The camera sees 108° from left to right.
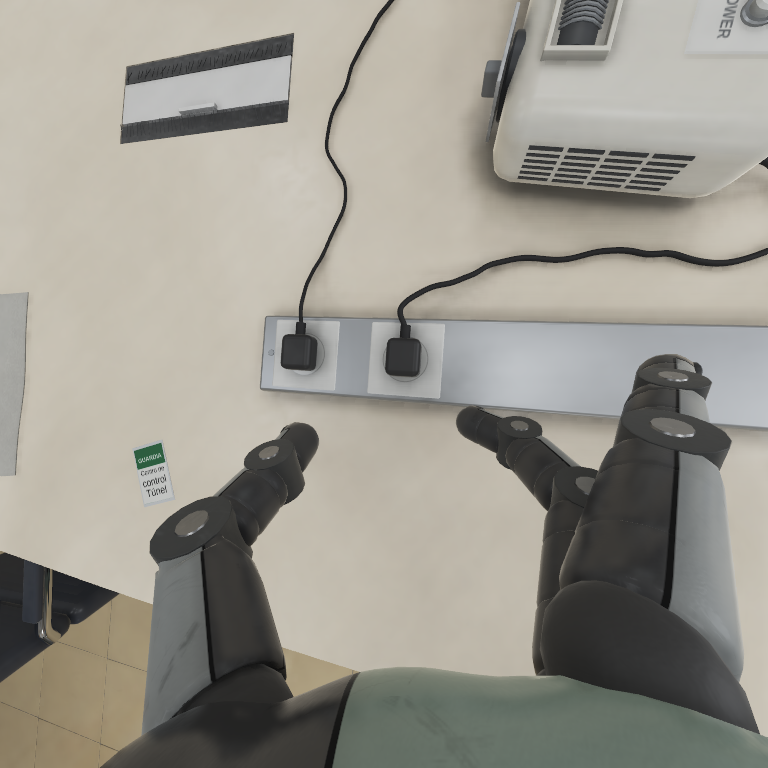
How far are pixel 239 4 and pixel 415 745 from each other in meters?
0.693

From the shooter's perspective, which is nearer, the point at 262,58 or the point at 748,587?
the point at 748,587

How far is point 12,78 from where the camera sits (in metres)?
0.467

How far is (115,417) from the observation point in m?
0.407

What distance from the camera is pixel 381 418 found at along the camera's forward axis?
1.078ft

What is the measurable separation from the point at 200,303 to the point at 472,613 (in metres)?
0.514

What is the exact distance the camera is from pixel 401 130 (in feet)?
1.090

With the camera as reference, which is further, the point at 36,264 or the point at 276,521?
the point at 36,264

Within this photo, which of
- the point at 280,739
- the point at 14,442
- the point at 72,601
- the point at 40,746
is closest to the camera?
the point at 280,739

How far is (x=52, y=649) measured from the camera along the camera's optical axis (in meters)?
1.384

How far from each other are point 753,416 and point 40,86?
1054 millimetres

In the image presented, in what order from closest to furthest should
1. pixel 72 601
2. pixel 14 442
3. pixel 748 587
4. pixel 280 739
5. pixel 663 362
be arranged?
pixel 280 739, pixel 663 362, pixel 748 587, pixel 14 442, pixel 72 601

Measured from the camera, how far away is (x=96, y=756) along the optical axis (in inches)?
51.75

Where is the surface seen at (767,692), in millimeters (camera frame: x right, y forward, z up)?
(352, 252, -283)

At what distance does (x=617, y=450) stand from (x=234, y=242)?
0.454 meters

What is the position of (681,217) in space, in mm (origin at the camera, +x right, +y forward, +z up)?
(296, 274, 166)

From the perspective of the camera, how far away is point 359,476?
33.2 cm

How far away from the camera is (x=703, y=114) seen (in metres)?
0.200

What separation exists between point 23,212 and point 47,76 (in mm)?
225

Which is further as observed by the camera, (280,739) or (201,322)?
(201,322)

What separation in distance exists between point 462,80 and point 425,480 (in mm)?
466

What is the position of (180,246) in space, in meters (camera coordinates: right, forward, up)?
(-0.290, 0.391, 0.196)

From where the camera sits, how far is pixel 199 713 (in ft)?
0.117
